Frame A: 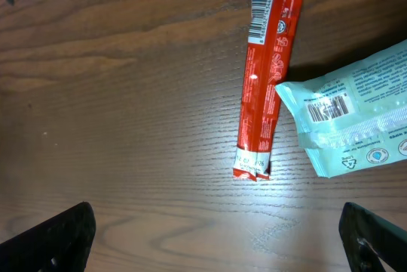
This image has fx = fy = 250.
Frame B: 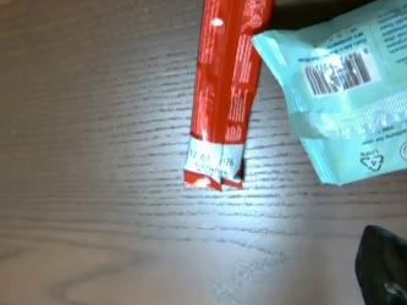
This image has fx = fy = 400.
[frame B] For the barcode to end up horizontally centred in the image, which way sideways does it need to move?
left
